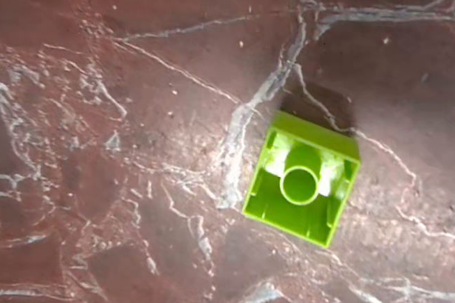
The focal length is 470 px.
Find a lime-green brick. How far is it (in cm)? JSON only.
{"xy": [308, 164], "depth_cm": 15.6}
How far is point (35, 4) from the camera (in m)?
0.185
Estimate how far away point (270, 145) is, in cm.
15.7
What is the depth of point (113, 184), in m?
0.195
